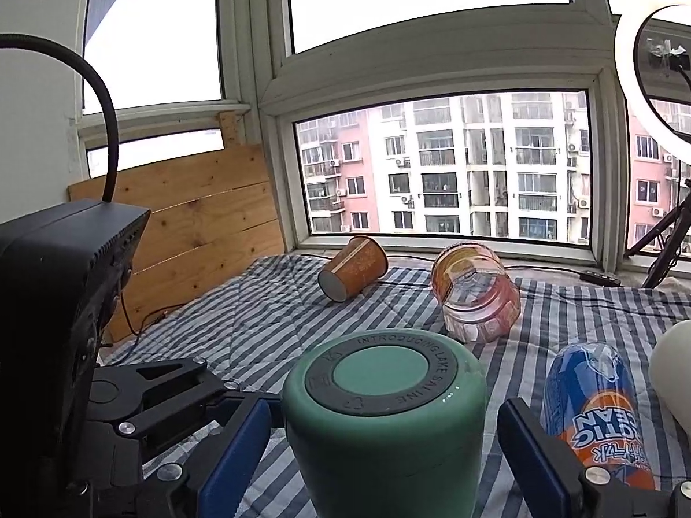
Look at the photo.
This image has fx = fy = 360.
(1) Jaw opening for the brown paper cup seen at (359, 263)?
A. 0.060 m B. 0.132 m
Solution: A
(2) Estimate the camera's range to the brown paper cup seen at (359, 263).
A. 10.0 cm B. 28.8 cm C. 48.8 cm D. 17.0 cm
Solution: C
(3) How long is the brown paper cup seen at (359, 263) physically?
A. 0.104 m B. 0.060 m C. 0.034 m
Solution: A
